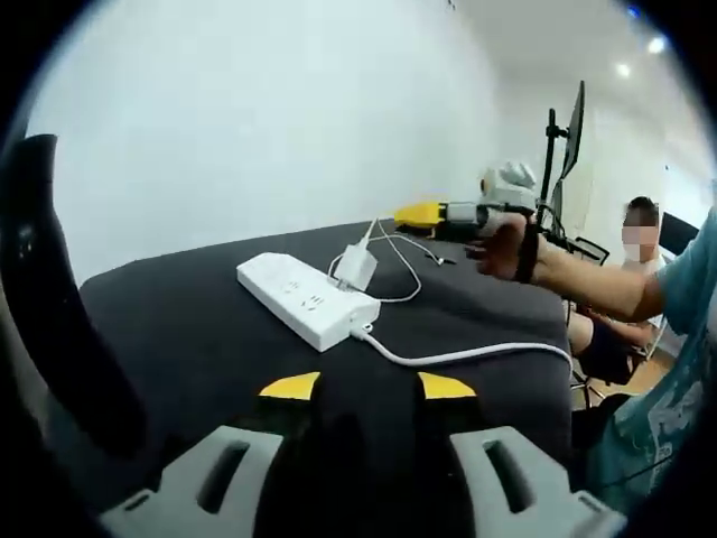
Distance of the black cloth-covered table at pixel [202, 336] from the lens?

about 0.217 m

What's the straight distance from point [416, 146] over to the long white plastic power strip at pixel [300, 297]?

about 0.922 m

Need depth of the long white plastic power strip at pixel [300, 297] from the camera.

about 0.268 m

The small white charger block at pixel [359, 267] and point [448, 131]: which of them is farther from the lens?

point [448, 131]

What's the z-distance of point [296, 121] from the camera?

about 0.520 m

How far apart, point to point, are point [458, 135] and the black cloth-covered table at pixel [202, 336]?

about 1.502 m

